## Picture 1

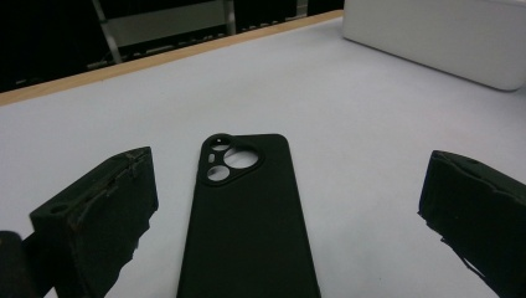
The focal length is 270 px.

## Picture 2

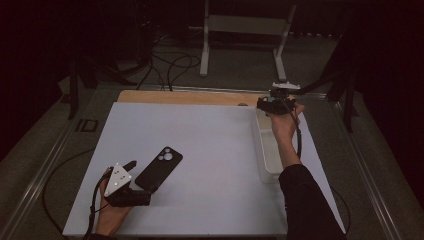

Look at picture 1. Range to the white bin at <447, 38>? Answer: 13.2 inches
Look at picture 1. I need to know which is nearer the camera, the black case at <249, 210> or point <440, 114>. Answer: the black case at <249, 210>
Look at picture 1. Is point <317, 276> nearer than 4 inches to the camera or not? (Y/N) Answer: N
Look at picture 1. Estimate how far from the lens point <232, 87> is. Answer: 13.5 inches
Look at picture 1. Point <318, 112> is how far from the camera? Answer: 11.6 inches
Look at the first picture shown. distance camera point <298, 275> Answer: 6.0 inches
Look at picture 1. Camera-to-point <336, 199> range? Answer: 8.1 inches
